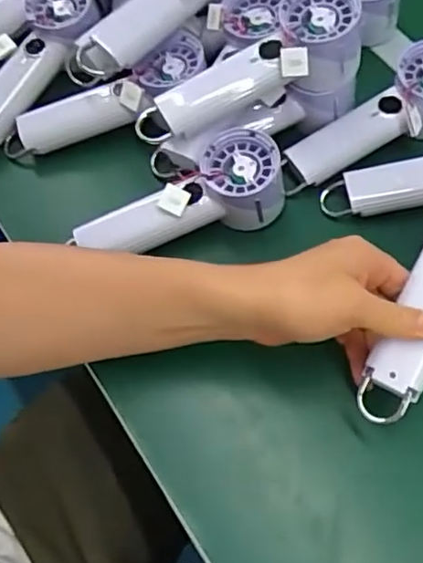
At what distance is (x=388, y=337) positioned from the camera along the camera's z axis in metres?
0.393

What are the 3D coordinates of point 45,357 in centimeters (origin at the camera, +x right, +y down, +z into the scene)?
(-11.8, 5.4, 43.6)

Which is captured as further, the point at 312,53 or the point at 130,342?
the point at 312,53

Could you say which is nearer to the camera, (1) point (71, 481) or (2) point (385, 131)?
(2) point (385, 131)

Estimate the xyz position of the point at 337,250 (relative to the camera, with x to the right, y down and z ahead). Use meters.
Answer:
(0.084, -0.021, 0.397)

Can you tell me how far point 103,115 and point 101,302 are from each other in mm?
215

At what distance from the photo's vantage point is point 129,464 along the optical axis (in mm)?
586

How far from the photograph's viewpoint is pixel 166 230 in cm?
49.3

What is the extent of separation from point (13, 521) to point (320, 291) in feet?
1.228

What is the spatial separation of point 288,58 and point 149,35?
160mm

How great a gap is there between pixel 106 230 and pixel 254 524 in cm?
26.0

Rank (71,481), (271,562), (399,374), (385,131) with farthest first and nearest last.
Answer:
1. (71,481)
2. (385,131)
3. (271,562)
4. (399,374)

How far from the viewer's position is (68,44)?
570 mm

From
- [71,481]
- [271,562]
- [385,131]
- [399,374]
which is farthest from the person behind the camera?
[71,481]

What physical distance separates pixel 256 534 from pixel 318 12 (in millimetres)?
408

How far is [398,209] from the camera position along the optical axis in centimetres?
50.5

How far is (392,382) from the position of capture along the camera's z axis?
1.290ft

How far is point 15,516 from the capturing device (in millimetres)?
561

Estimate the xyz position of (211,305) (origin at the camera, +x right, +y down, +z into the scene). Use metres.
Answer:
(0.000, 0.016, 0.395)

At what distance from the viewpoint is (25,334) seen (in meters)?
0.420

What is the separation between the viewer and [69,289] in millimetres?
403

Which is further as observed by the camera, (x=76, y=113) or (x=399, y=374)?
(x=76, y=113)

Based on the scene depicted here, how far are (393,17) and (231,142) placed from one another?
245mm
